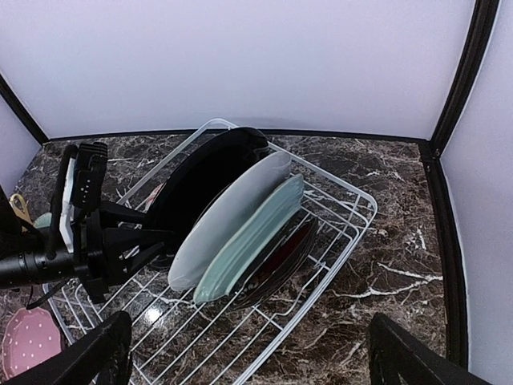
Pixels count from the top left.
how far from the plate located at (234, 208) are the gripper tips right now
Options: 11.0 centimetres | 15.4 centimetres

15.4 centimetres

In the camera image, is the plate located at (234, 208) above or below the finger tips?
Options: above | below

above

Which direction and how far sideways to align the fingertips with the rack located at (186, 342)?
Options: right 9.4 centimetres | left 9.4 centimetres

left 9.4 centimetres

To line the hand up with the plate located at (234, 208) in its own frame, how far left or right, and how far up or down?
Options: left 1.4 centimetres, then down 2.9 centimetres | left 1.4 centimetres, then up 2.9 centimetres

left 1.4 centimetres, then down 2.9 centimetres

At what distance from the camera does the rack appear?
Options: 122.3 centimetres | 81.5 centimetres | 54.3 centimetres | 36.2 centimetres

36.2 centimetres

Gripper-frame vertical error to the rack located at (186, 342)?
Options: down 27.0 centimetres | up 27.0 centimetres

down 27.0 centimetres

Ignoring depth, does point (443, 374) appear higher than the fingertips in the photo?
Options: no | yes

no

